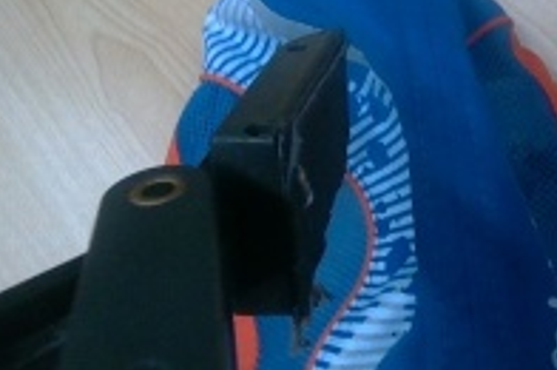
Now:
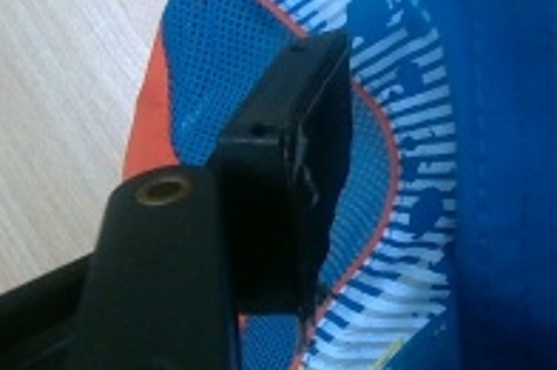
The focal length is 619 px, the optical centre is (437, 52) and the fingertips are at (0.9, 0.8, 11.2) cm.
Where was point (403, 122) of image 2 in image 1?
[375, 190]
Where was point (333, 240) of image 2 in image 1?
[324, 294]
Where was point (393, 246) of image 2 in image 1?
[373, 287]
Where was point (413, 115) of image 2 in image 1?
[382, 184]
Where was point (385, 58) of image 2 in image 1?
[358, 140]
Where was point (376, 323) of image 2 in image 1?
[364, 345]
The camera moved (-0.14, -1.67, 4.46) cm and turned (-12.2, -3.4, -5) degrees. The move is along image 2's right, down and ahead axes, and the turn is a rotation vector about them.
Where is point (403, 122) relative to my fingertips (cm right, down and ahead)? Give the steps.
Same point in image 1: (375, 190)
Lens distortion: small
Corrected for the turn = (375, 190) rotated by (12.2, 3.4, 5) degrees = (407, 52)
Shift in y = 52 - 122 = -70 px
Pixels from centre = 52 - 52 = 0 px
Depth = (focal length × move down - pixels from centre × move ahead) / shift = (619 × (-1.67) - 0 × 4.46) / (-70) = (-1033.73 - 0) / (-70) = -1033.73 / (-70) = 14.8 cm
Right of the camera = (x - centre x) × depth / focal length = (403 - 437) × 14.8 / 619 = -0.8 cm
Down from the camera = (y - centre y) × depth / focal length = (122 - 52) × 14.8 / 619 = 1.7 cm
From the fingertips = (right, down, depth) - fingertips = (-0.8, 1.7, 14.8) - (0.9, 0.8, 11.2) = (-1.7, 0.9, 3.6) cm
Between the fingers? no
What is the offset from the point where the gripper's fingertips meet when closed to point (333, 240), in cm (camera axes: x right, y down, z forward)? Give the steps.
Same point in image 1: (324, 294)
Lens distortion: small
Corrected for the turn = (324, 294) rotated by (12.2, 3.4, 5) degrees = (353, 142)
Shift in y = 142 - 240 = -98 px
Pixels from centre = 142 - 52 = 90 px
Depth = (focal length × move down - pixels from centre × move ahead) / shift = (619 × (-1.67) - 90 × 4.46) / (-98) = (-1033.73 - 401.4) / (-98) = -1435.13 / (-98) = 14.6 cm
Right of the camera = (x - centre x) × depth / focal length = (333 - 437) × 14.6 / 619 = -2.5 cm
Down from the camera = (y - centre y) × depth / focal length = (240 - 52) × 14.6 / 619 = 4.4 cm
From the fingertips = (right, down, depth) - fingertips = (-2.5, 4.4, 14.6) - (0.9, 0.8, 11.2) = (-3.4, 3.6, 3.4) cm
Between the fingers? no
